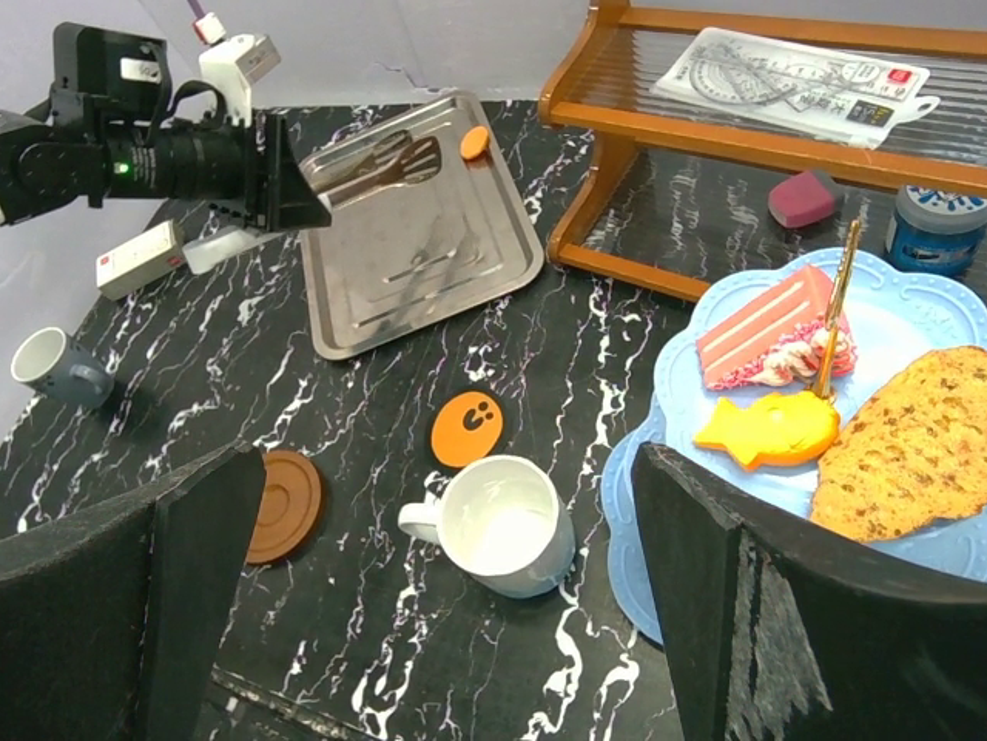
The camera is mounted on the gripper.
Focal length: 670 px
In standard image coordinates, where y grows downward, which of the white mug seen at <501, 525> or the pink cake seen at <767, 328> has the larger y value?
The white mug.
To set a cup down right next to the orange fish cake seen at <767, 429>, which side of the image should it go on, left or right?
Right.
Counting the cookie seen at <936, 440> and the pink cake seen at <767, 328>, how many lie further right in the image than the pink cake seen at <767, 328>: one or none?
One.
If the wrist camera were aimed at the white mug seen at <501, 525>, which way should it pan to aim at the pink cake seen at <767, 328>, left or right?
Right.
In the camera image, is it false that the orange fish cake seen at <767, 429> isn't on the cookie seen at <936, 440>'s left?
Yes.
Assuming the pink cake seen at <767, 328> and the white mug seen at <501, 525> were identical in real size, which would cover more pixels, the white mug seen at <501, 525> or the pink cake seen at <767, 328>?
The pink cake.
